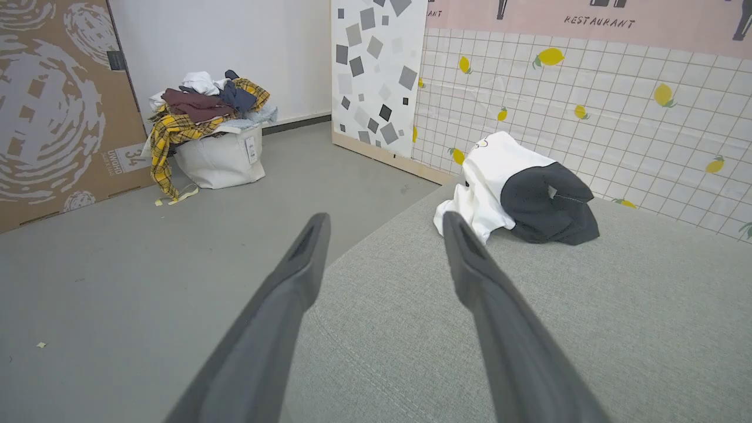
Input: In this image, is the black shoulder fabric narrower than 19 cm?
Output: yes
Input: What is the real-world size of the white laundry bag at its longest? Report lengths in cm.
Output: 34.5 cm
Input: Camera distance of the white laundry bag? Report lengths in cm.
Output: 114.0 cm
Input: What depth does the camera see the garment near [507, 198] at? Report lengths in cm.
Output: 35.1 cm
